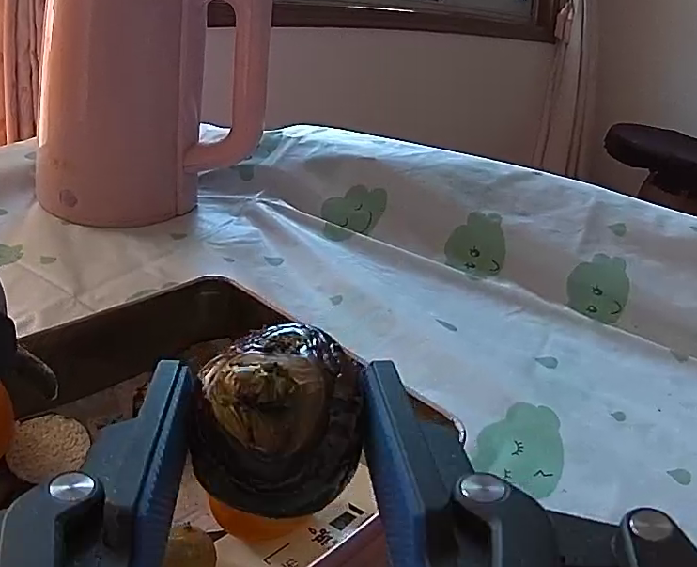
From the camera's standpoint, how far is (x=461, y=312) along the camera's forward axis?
0.347 meters

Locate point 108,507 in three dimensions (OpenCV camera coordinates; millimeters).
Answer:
(-34, 34, 76)

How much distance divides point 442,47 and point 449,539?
180.7 centimetres

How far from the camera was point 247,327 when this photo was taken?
0.273m

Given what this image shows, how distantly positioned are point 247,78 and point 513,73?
1868 millimetres

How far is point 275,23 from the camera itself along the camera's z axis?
1251 mm

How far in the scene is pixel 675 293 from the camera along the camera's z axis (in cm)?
34.6

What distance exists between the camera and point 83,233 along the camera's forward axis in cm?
39.1

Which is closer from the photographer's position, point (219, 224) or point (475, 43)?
point (219, 224)

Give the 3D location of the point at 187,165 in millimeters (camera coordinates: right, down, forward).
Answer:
(-124, -91, 426)

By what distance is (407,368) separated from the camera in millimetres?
298

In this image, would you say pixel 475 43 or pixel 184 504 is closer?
pixel 184 504

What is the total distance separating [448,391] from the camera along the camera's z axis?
0.282 metres

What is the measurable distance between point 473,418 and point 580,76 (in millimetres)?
2199

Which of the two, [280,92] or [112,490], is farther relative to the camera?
[280,92]

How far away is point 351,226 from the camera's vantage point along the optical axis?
1.390ft

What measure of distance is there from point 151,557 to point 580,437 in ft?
0.763

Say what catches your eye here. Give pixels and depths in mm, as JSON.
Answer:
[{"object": "dark wrinkled fruit", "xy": [279, 422], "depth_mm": 106}]
